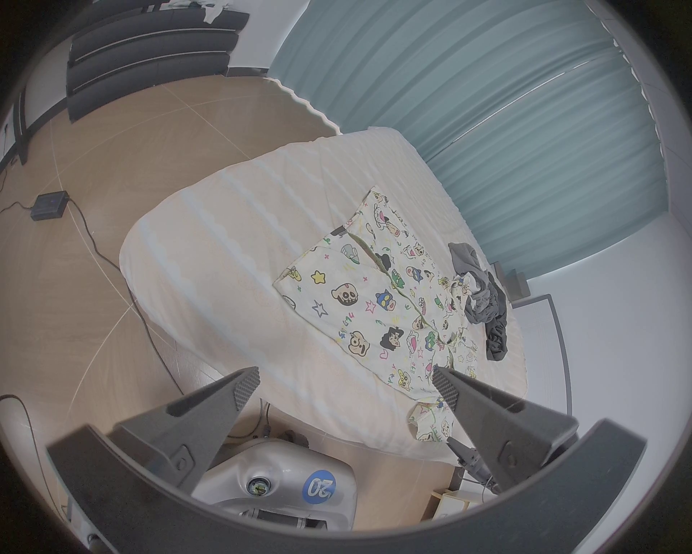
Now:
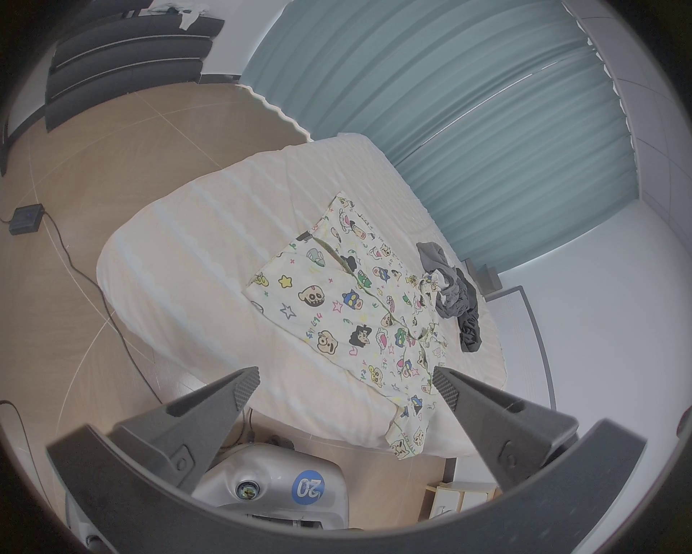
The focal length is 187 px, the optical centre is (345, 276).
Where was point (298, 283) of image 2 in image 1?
[331, 280]
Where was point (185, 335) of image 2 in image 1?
[211, 329]
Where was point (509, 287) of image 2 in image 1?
[537, 295]
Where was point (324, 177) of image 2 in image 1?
[358, 171]
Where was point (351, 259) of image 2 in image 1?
[386, 257]
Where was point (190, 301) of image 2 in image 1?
[218, 294]
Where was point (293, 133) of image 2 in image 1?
[322, 126]
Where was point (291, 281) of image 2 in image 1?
[324, 278]
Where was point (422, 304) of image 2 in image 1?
[453, 308]
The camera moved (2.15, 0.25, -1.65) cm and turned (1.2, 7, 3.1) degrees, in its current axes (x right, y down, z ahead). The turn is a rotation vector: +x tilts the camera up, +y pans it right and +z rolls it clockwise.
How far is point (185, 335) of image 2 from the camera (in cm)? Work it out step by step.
Same point in image 1: (211, 329)
Lens distortion: too large to triangulate
Depth ≈ 18.2 cm
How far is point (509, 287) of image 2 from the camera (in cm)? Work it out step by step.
Same point in image 1: (537, 295)
Lens distortion: too large to triangulate
Depth ≈ 161.4 cm
